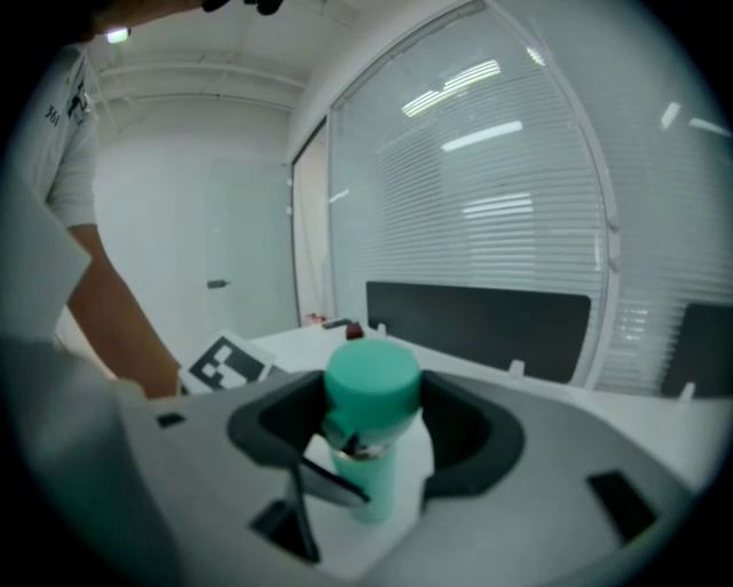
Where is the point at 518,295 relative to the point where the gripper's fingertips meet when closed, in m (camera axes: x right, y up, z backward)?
(0.394, 0.036, -0.263)

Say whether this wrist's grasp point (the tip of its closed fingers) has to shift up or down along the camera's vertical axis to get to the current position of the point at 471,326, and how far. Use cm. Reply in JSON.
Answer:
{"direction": "down", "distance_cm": 6.1}

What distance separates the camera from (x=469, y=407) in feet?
0.201

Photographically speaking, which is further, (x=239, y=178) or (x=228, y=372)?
(x=239, y=178)

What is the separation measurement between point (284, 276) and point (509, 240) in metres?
1.907

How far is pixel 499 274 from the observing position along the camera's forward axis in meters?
0.427

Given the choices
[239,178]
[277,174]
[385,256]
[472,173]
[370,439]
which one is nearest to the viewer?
[370,439]

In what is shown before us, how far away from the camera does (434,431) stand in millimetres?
85

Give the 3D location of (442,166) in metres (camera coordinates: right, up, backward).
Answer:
(0.253, 0.427, -0.504)

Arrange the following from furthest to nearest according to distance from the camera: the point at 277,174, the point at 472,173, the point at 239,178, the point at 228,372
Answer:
the point at 277,174 > the point at 239,178 > the point at 472,173 > the point at 228,372

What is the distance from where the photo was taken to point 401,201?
658 millimetres

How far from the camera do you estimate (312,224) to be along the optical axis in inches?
82.96

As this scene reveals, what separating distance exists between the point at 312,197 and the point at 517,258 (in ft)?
7.498

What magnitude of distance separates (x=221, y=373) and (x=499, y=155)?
0.731 metres

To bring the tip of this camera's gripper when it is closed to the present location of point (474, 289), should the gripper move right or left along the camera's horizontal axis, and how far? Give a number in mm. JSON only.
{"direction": "right", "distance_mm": 311}

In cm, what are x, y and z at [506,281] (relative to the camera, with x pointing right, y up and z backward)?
(38.6, 2.0, -41.3)

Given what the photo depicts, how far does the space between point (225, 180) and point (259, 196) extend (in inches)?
16.46

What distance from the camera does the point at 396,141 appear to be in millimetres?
624

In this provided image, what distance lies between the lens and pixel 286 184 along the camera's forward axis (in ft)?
5.592

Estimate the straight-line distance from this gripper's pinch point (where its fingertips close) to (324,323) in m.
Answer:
0.891

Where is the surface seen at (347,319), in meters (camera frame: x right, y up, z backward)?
(-0.134, -0.182, -1.009)

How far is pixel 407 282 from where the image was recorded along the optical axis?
68.4cm

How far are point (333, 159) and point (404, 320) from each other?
44.45 inches

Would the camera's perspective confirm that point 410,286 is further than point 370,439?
Yes

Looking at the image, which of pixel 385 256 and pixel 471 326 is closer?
pixel 471 326

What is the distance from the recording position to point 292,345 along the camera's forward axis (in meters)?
0.703

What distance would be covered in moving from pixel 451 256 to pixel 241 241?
73.32 inches
